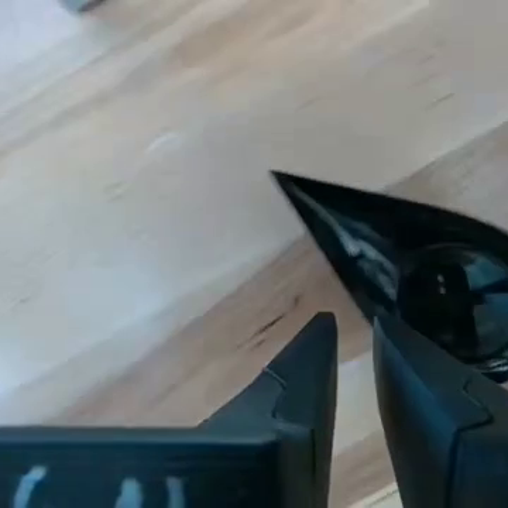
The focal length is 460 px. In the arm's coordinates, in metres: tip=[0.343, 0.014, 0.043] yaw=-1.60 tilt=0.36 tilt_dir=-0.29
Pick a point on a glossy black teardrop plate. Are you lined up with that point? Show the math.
Glossy black teardrop plate: pixel (431, 265)
Going straight down, the gripper lands at: (341, 319)
Gap right in the picture ≈ 0.024 m
Gap up in the picture ≈ 0.017 m
Picture right, in the arm's axes = (cos(yaw), sin(yaw)) = (cos(-1.60), sin(-1.60)) = (-0.029, -1.000)
Picture up, in the arm's axes = (-sin(yaw), cos(yaw)) = (1.000, -0.029)
Move = gap right · picture right + gap up · picture up = 0.024 · (-0.029, -1.000) + 0.017 · (1.000, -0.029) = (0.016, -0.024) m
Goal = tip + move = (0.343, 0.014) + (0.016, -0.024) = (0.359, -0.010) m
Length of the move = √(0.016² + (-0.024)²) = 0.029 m
Lined up (within 0.02 m)? 0.029 ≥ 0.02, so no
